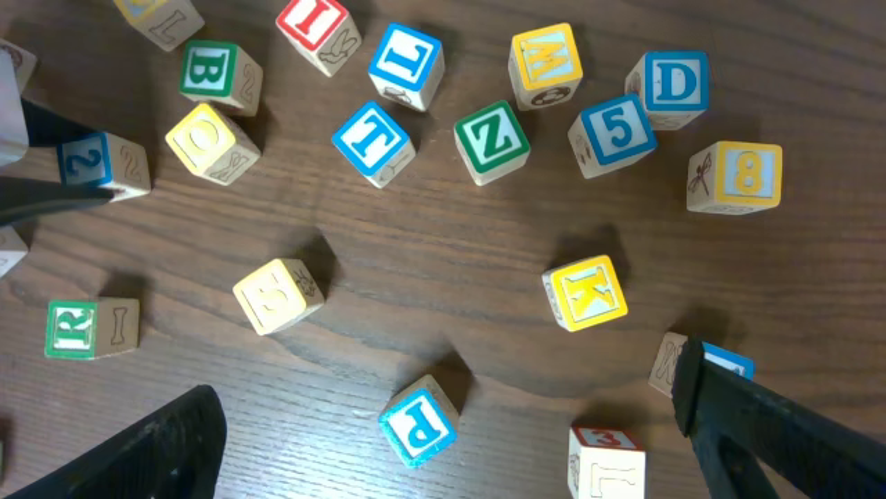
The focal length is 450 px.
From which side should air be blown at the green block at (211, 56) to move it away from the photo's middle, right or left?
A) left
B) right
B
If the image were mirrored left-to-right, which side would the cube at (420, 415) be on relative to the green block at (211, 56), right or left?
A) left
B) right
A
